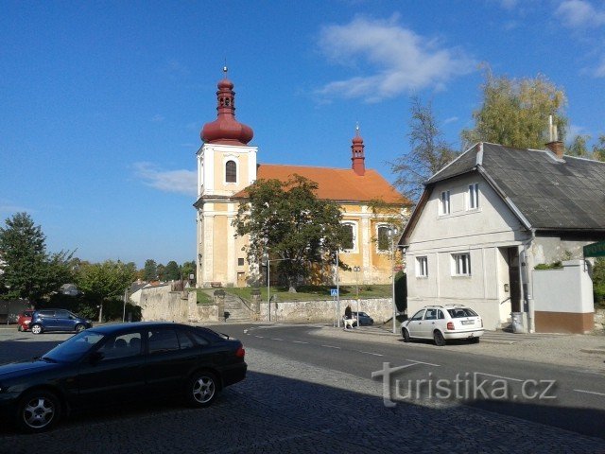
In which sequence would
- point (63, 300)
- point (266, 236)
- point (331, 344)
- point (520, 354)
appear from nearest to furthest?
point (520, 354) < point (331, 344) < point (63, 300) < point (266, 236)

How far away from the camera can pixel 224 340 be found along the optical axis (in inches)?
414

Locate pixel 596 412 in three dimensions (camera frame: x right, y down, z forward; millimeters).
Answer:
(4447, 2814, 8844)

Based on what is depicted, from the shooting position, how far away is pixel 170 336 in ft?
32.2

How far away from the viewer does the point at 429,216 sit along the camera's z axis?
101 ft

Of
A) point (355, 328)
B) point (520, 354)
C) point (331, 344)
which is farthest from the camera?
point (355, 328)

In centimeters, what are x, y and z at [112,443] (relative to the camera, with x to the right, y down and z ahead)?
(-252, 286, 772)

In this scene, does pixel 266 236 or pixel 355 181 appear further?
pixel 355 181

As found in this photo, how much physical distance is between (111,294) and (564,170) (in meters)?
38.1

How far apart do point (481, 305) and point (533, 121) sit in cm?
1855

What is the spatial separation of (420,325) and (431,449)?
16.0m

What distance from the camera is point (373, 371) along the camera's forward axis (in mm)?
14344

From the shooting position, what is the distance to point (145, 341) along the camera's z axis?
9.49 metres

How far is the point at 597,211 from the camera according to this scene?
25891mm

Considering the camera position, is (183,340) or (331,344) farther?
(331,344)

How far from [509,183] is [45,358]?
70.9 ft

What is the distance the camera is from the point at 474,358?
16922 mm

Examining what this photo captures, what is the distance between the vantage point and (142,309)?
2704 inches

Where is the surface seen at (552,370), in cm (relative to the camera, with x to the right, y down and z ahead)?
(605, 347, 1412)

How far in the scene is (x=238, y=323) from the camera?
156 feet

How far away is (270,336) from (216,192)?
3852 cm

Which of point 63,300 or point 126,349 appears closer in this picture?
point 126,349

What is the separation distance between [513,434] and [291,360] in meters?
9.83
